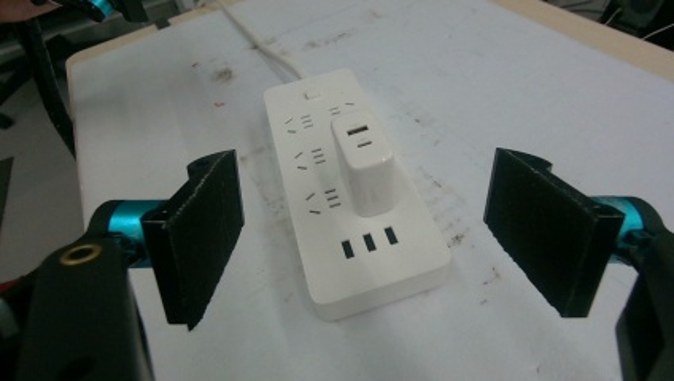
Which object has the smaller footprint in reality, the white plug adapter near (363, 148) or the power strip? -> the white plug adapter
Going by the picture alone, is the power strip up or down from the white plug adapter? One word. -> down
